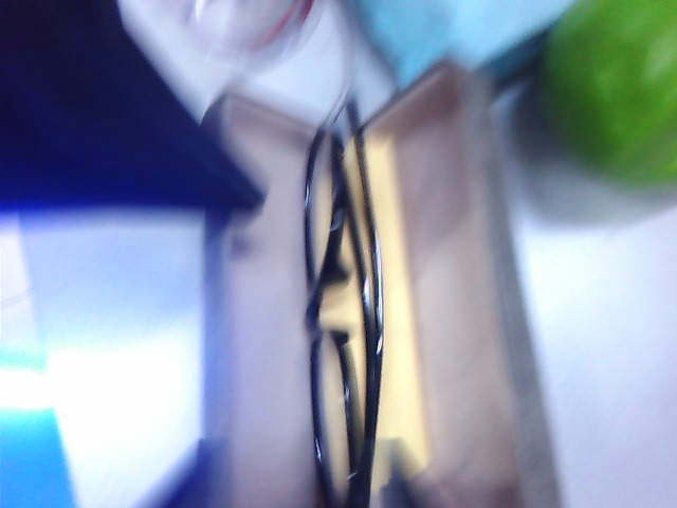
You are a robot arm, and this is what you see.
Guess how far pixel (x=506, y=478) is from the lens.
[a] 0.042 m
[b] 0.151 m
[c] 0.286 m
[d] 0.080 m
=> b
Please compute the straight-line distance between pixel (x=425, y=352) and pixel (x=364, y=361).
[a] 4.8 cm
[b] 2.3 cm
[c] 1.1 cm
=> b
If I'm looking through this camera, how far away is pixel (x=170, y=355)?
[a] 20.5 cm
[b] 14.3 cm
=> a
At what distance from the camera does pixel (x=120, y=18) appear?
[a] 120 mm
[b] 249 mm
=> a
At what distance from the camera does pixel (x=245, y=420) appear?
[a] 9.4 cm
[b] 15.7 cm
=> b
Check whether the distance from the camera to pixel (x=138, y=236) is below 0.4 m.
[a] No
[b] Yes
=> b
